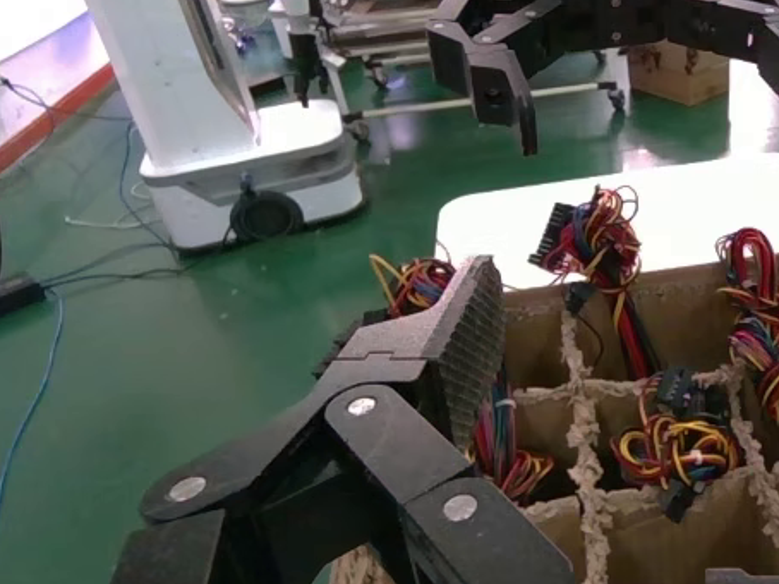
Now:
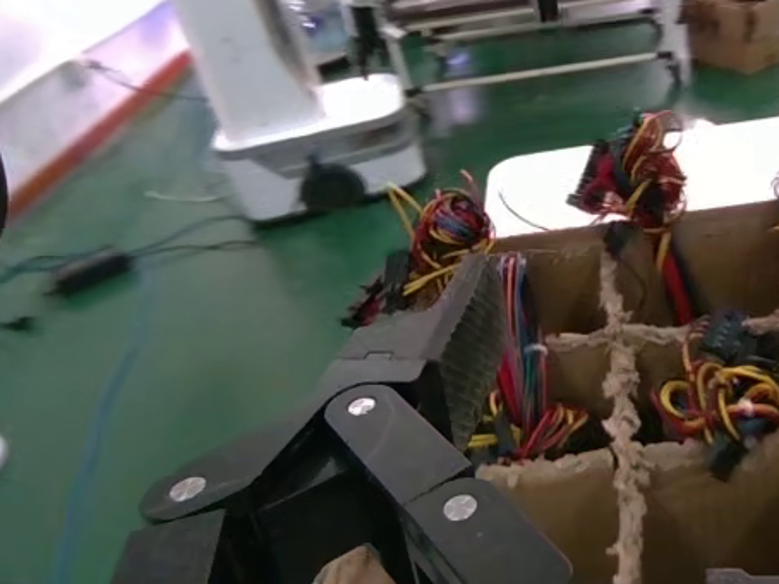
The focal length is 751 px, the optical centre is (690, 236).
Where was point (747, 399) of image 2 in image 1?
[697, 450]
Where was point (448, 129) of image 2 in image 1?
[387, 155]
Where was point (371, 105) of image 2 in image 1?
[309, 132]
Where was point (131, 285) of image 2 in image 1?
[43, 316]
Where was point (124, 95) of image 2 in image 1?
[36, 114]
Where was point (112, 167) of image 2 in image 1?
[23, 190]
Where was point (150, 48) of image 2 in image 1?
[65, 65]
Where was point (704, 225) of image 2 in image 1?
[656, 286]
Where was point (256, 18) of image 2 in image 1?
[192, 43]
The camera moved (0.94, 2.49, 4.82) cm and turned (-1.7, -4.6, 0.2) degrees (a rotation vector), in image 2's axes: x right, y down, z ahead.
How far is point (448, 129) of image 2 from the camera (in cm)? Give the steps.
Same point in image 1: (387, 155)
Lens distortion: small
With the camera's turn undone = (387, 155) rotated by (1.7, 4.6, -0.2) degrees = (454, 136)
Parallax in y = 136 - 129 = 7 px, too small to triangulate
Estimated depth ≈ 294.7 cm
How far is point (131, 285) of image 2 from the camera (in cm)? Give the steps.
Same point in image 1: (43, 316)
Lens distortion: too large to triangulate
Estimated depth ≈ 227.7 cm
